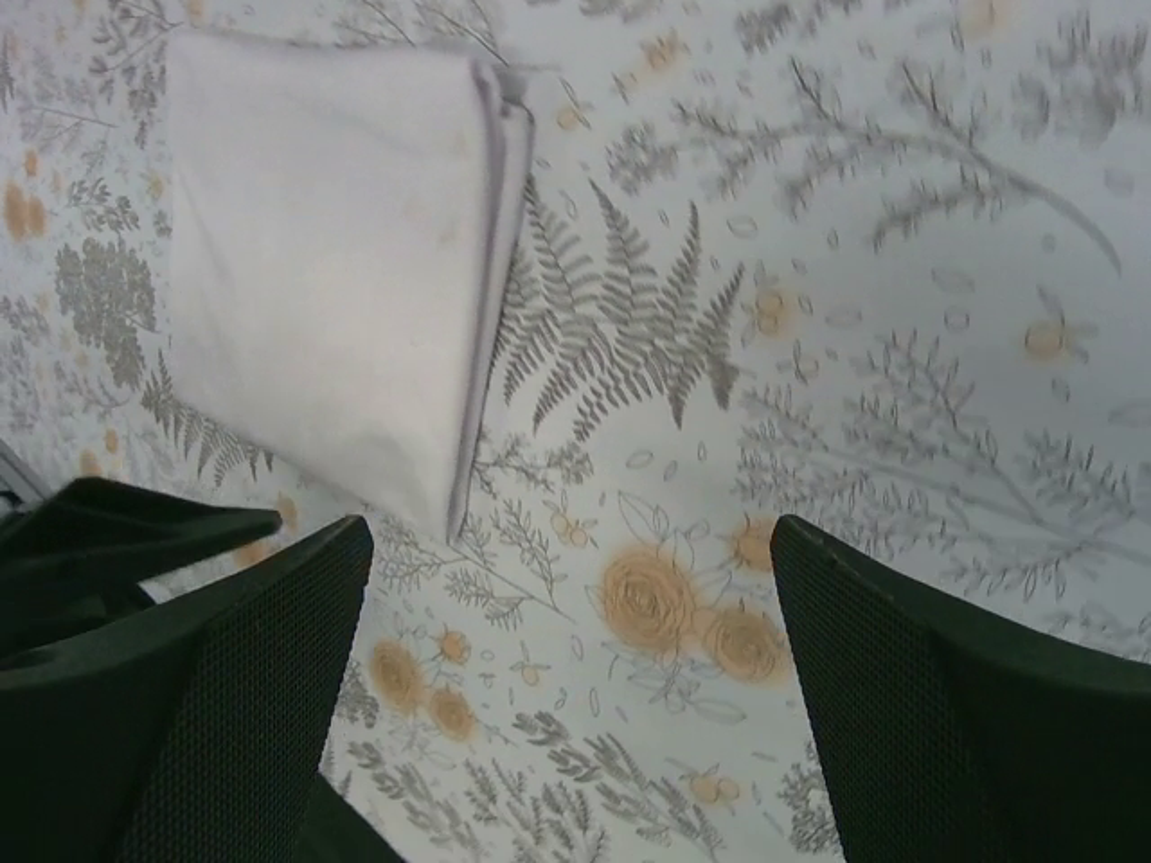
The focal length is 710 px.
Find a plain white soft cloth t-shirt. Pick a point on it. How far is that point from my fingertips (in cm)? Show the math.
Where the fingertips would meet: pixel (569, 530), depth ≈ 14.9 cm
Plain white soft cloth t-shirt: pixel (349, 184), depth ≈ 31.2 cm
Forward = object depth - fingertip depth = 31.2 - 14.9 = 16.3 cm
Right of the fingertips ≈ -9.9 cm
Down from the fingertips ≈ -13.2 cm
Total distance = √(forward² + right² + down²) = √(16.3² + (-9.9)² + (-13.2)²) = 23.2 cm
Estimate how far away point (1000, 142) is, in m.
0.190
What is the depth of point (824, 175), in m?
0.217
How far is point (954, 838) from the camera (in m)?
0.078
